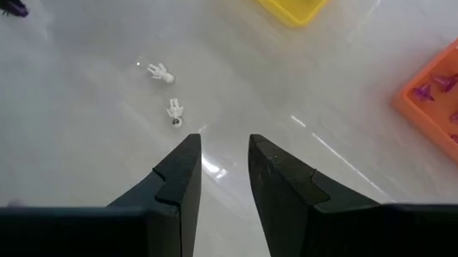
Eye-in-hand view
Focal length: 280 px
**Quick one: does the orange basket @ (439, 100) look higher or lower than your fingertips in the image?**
In the image, the orange basket @ (439, 100) appears higher than the fingertips.

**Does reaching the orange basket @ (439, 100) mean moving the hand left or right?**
Right, as far as I can tell.

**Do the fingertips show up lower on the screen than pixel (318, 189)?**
No.

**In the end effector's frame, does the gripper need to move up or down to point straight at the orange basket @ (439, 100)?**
The gripper should go down.

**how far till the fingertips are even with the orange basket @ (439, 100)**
Something like 19.3 cm.

